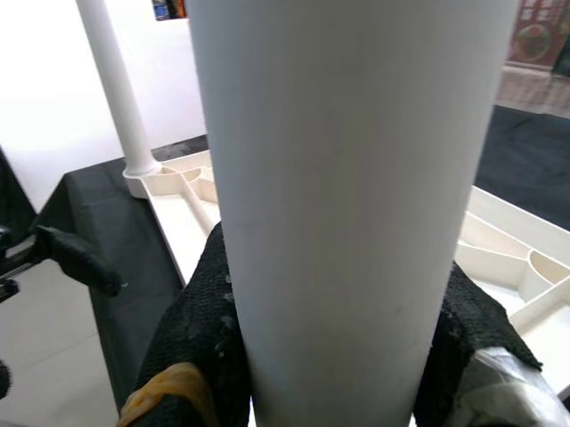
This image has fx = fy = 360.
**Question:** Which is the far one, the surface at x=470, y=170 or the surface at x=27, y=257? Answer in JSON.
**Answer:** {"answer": "surface at x=27, y=257"}

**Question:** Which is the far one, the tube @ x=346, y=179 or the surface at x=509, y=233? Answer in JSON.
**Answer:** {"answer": "surface at x=509, y=233"}

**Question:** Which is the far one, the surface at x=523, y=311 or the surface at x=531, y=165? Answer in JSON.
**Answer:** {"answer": "surface at x=531, y=165"}

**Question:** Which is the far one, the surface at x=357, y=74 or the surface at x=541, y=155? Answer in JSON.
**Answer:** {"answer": "surface at x=541, y=155"}

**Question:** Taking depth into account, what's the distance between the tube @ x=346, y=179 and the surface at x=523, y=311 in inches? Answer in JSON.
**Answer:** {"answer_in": 11.4}

